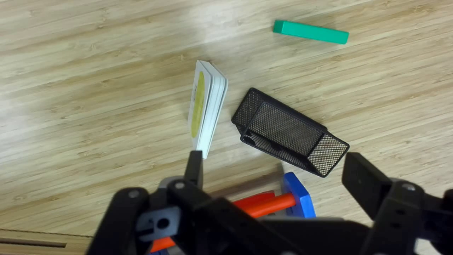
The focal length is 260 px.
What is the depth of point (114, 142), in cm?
36.0
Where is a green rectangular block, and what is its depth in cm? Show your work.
Location: (290, 28)
Opposite edges: (274, 25), (347, 38)
Size in the image = sqrt((347 - 274)**2 + (38 - 25)**2) = 74 px
Real size ~ 9.4 cm
Depth = focal length * real size / size in the image = 260 * 9.4 / 74 = 33.0 cm
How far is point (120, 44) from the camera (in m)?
0.314
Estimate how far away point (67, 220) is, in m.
0.397
